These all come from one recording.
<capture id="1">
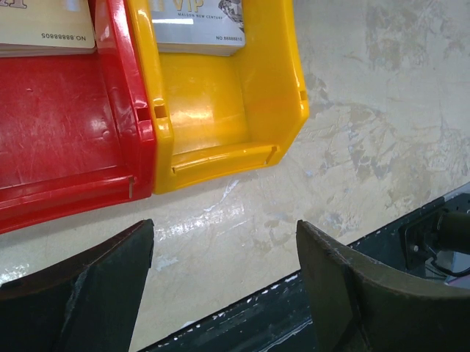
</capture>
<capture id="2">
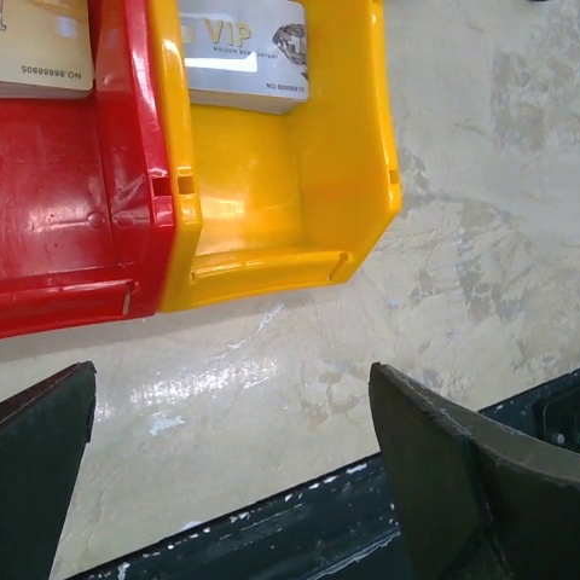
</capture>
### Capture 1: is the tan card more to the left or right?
Left

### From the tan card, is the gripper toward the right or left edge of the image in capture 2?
Right

